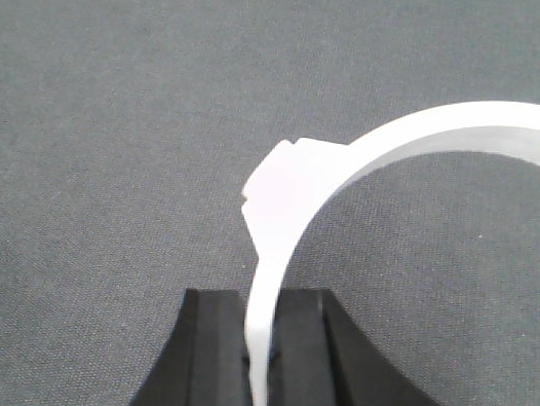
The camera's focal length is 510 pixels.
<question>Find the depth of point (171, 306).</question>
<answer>It's 31.3 cm away.</answer>
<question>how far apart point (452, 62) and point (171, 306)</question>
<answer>About 27.1 cm apart.</answer>
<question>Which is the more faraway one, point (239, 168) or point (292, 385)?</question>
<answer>Point (239, 168), it's more distant.</answer>
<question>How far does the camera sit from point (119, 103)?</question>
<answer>Estimated at 38.3 cm.</answer>
